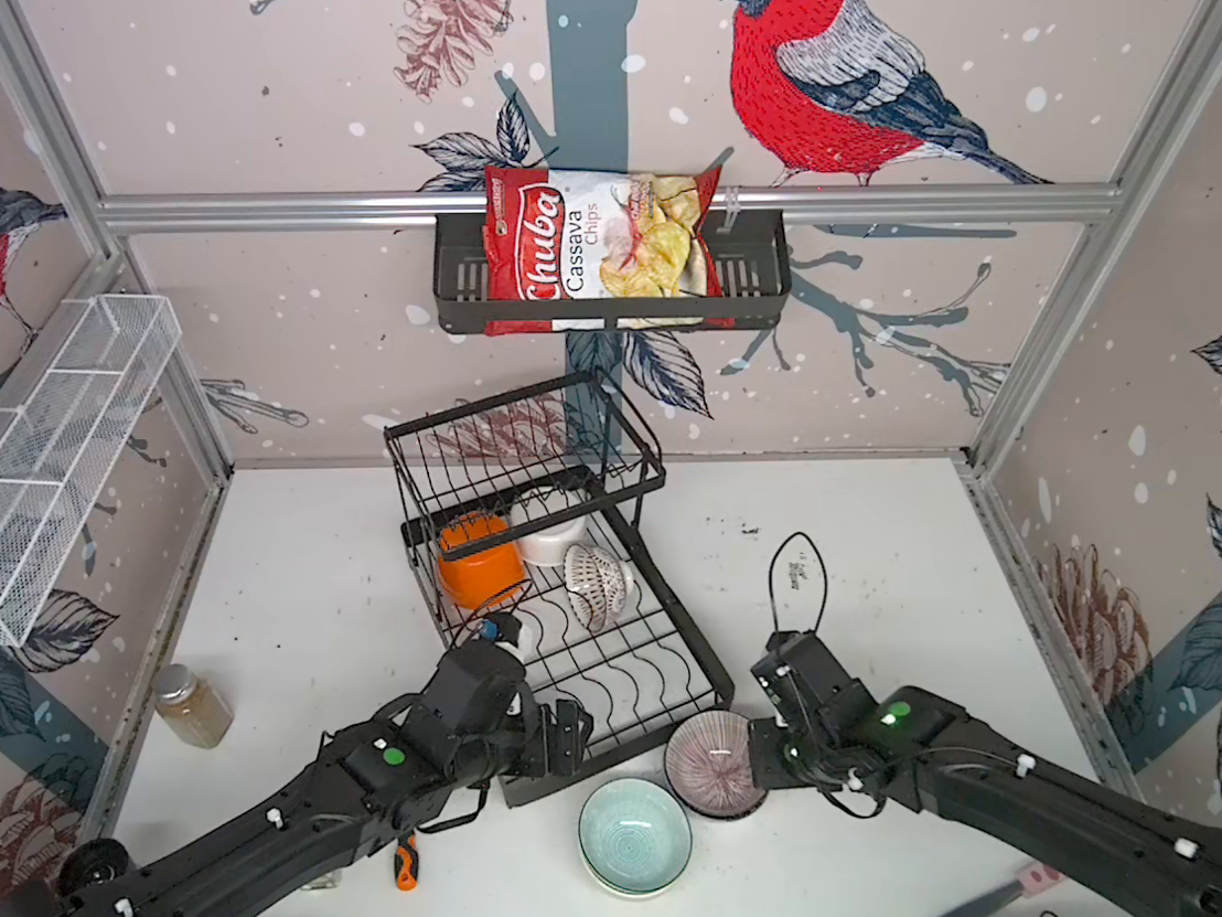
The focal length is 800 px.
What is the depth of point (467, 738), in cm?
63.4
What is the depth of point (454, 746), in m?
0.61
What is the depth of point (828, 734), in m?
0.66
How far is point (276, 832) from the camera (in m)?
0.51
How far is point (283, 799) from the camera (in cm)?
53.2
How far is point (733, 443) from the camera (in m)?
1.26
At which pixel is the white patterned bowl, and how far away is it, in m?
(601, 583), 0.952 m
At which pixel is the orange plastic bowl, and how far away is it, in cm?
(480, 562), 99.3 cm
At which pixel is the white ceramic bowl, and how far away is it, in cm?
(555, 544), 104.9 cm
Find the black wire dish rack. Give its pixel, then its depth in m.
(518, 528), 0.825 m
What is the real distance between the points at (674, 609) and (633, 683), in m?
0.11
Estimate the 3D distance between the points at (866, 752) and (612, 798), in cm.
32.0
